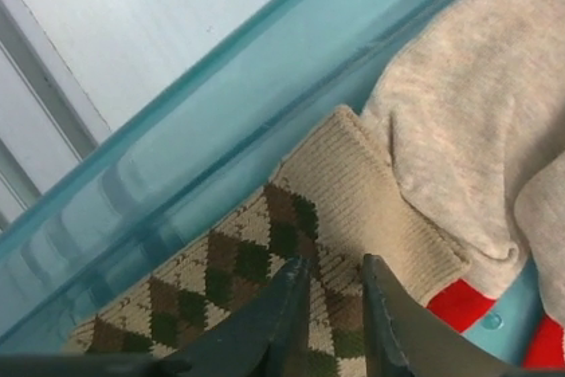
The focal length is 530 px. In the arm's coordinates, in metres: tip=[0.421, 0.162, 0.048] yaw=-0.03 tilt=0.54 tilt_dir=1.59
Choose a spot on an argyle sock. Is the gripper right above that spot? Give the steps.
Argyle sock: at (332, 208)
Going straight down, the gripper lands at: (336, 252)
Offset right in the image ≈ -0.001 m
Offset up in the image ≈ 0.014 m
Image right, in the arm's axes = (cos(yaw), sin(yaw)) = (cos(-0.03), sin(-0.03)) = (1.000, -0.030)
Image up, in the arm's axes = (-sin(yaw), cos(yaw)) = (0.030, 1.000)
Move = offset right × image right + offset up × image up = -0.001 × (1.000, -0.030) + 0.014 × (0.030, 1.000) = (-0.001, 0.014) m
Target = tip + move = (0.421, 0.162) + (-0.001, 0.014) = (0.420, 0.176) m
Distance to move = √((-0.001)² + 0.014²) = 0.014 m
Lined up (within 0.02 m)? 0.014 < 0.02, so yes
